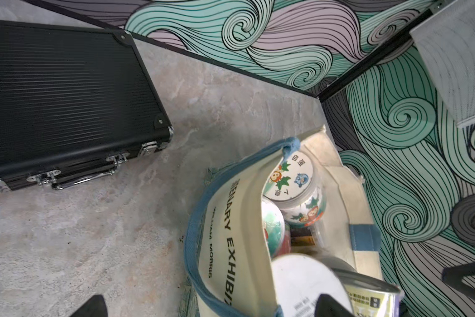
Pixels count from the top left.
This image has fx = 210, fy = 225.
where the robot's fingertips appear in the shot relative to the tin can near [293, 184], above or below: below
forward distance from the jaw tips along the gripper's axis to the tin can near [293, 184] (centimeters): 18.4
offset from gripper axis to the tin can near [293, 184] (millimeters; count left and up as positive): [-110, -39]
